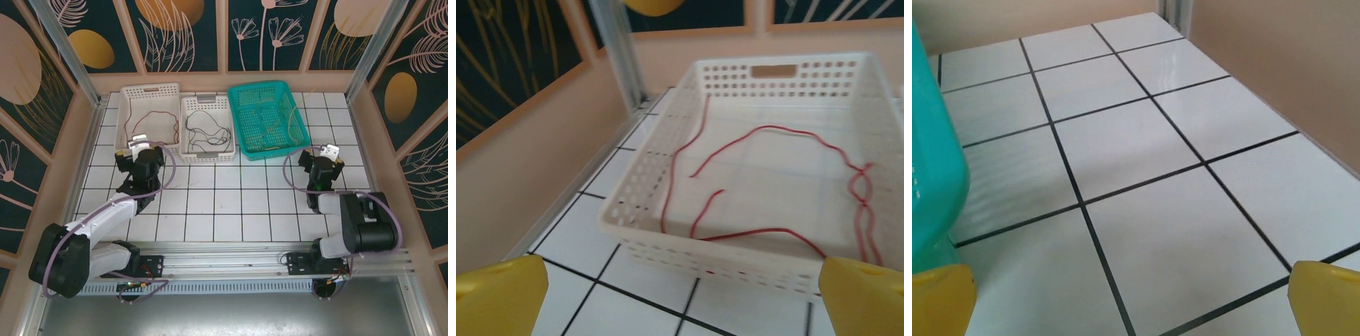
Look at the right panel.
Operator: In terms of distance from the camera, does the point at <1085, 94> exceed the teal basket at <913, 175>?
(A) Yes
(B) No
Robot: A
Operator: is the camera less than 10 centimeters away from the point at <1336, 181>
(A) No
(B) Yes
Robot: A
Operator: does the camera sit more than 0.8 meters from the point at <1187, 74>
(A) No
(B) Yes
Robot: A
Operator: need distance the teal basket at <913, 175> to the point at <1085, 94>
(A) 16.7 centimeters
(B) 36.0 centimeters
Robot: A
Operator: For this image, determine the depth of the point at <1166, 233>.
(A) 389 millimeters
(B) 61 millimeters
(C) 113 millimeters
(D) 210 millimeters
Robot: D
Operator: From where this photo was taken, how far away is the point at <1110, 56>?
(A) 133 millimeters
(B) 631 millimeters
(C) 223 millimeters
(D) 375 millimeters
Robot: D
